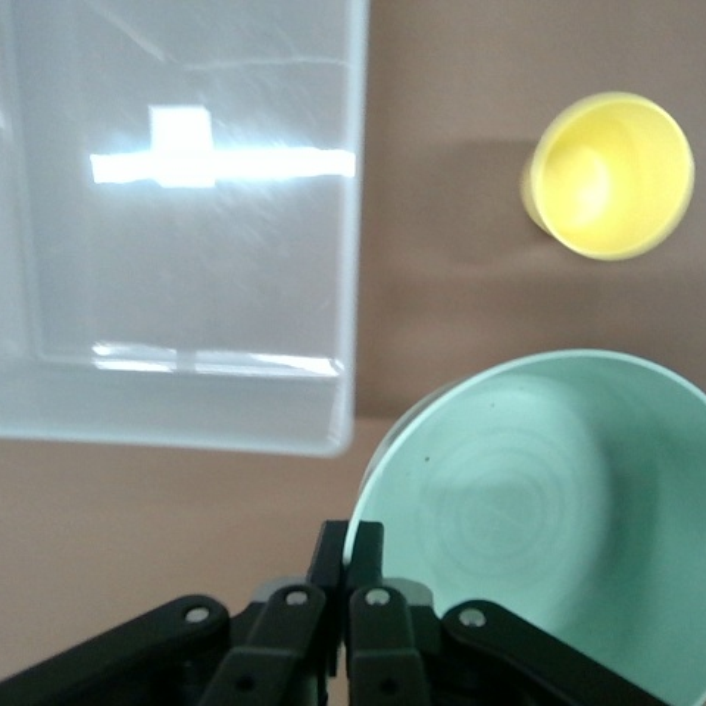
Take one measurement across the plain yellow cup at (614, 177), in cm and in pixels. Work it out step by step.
True size ≈ 8.3 cm
Edges: (547, 129), (678, 223)
Size in pixels = √((678 − 547)² + (223 − 129)²) = 161 px
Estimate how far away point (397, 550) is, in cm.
19.5
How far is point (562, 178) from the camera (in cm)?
35.4
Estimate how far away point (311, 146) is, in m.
0.355
